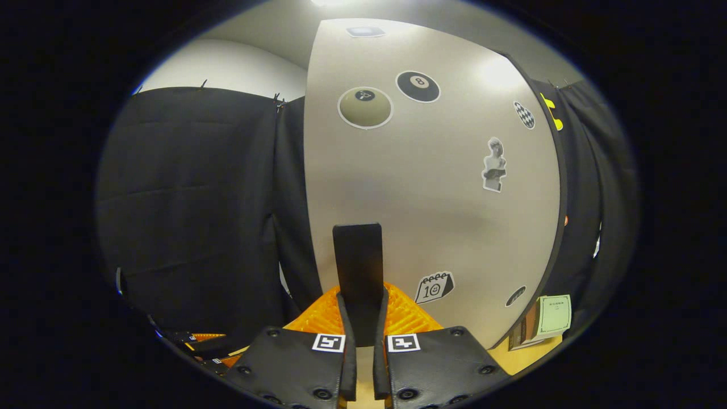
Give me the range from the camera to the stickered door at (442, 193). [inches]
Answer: 5.7 inches.
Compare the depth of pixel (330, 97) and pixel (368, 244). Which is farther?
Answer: Pixel (330, 97).
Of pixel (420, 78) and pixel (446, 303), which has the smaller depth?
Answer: Pixel (420, 78).
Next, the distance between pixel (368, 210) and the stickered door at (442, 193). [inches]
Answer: 2.6 inches.
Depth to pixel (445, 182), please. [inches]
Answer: 5.7 inches.
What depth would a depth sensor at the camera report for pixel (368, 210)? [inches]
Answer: 5.6 inches.
